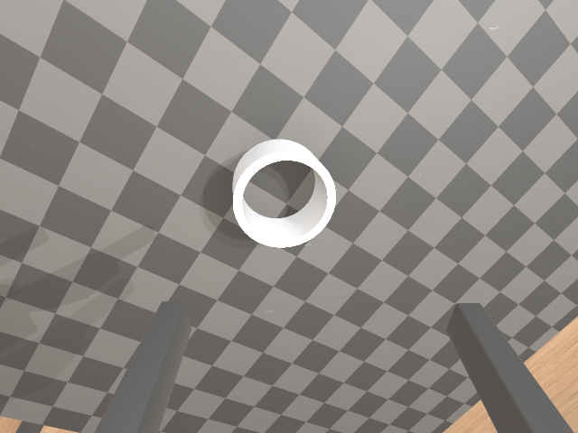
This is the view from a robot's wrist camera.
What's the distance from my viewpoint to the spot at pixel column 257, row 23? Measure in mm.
264 mm or so.

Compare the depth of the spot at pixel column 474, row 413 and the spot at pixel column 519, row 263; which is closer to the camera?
The spot at pixel column 519, row 263 sits closer.

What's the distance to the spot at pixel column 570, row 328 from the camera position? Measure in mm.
1793 mm from the camera.

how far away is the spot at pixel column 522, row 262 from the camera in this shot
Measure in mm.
Roughly 427 mm from the viewpoint.

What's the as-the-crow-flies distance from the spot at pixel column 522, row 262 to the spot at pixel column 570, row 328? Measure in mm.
I get 1940 mm.

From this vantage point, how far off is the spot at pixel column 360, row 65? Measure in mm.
Depth: 290 mm.

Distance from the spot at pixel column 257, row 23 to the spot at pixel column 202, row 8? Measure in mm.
Around 44 mm.

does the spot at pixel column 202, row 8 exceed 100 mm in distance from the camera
yep

